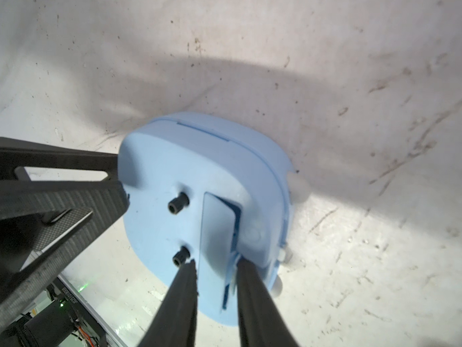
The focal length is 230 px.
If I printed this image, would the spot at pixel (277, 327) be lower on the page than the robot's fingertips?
Yes.
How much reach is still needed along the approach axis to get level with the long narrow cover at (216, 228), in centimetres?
Something like 0.6cm.
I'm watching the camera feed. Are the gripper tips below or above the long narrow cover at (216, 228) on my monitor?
In the picture, the gripper tips are below the long narrow cover at (216, 228).
